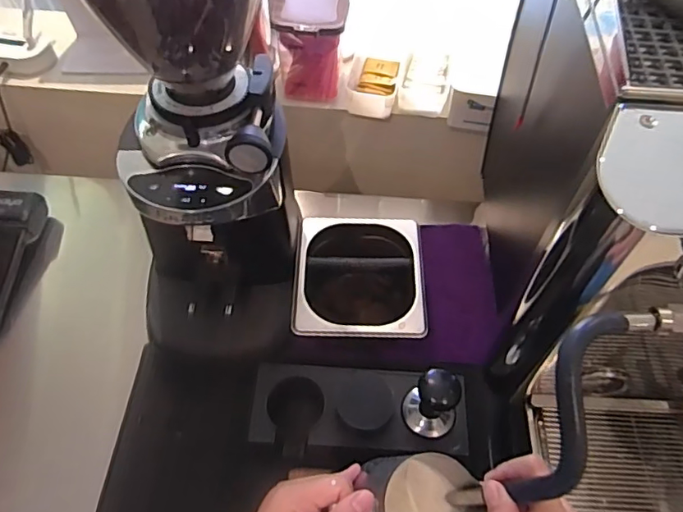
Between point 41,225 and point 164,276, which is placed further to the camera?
point 41,225

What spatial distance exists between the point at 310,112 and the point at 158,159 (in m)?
0.344

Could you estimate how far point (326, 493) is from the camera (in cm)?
37.2

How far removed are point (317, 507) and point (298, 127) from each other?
609 millimetres

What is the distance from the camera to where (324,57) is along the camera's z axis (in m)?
0.789

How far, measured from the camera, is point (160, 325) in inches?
27.14

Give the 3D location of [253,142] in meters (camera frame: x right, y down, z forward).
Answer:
(-0.082, -0.106, 0.498)

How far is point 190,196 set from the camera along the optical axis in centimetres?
53.3

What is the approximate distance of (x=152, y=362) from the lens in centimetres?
68.4

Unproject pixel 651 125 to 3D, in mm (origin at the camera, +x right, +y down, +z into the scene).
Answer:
(209, -88, 355)

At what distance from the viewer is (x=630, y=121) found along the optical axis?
0.356m

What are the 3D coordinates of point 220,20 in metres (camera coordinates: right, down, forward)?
(-0.108, -0.210, 0.475)

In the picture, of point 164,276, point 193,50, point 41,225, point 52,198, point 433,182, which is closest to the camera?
point 193,50

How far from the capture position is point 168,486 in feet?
2.048

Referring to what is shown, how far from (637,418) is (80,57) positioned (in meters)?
0.980

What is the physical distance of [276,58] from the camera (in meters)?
0.861

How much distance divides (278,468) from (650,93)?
511mm

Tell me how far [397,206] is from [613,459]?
60.0 cm

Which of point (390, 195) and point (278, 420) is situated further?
point (390, 195)

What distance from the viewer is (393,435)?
586 millimetres

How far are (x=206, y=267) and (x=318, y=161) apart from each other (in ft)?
1.061

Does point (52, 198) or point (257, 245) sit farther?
point (52, 198)

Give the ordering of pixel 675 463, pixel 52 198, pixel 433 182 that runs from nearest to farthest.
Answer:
pixel 675 463 → pixel 433 182 → pixel 52 198
